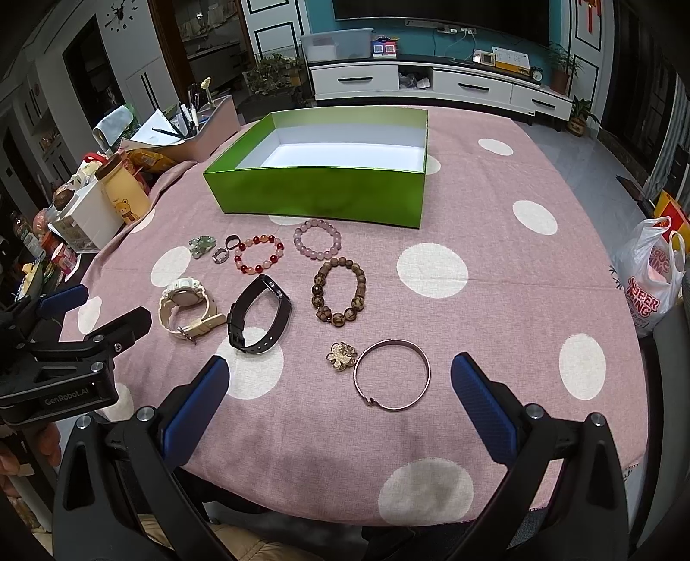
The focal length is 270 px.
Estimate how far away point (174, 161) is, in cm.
47.9
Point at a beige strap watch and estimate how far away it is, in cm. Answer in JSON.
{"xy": [185, 293], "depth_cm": 24.1}
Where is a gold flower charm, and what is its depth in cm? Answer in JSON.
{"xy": [343, 355], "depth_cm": 20.4}
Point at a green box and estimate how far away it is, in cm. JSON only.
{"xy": [276, 156], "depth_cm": 42.8}
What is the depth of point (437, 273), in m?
0.251
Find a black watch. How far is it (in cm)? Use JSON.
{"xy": [238, 310], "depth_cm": 23.9}
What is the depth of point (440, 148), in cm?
39.0
